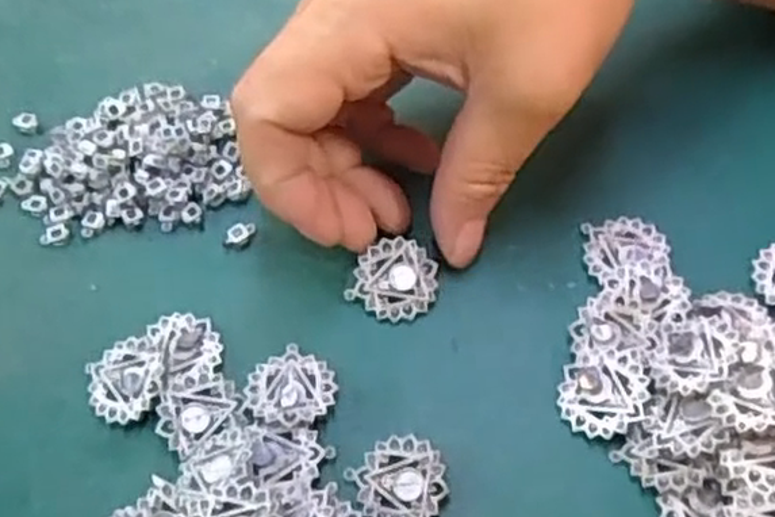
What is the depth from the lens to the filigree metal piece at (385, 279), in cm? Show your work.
Edge pixels: (345, 288), (439, 288)
True size across the view ~ 2.6 cm
Size in the image = 439 - 345 = 94 px
Focal length ~ 920 px
Distance from the camera = focal length * true size / size in the image = 920 * 2.6 / 94 = 25.4 cm
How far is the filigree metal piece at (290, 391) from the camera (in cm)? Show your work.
Edge pixels: (242, 389), (338, 389)
True size across the view ~ 2.6 cm
Size in the image = 338 - 242 = 96 px
Distance from the camera = focal length * true size / size in the image = 920 * 2.6 / 96 = 24.9 cm
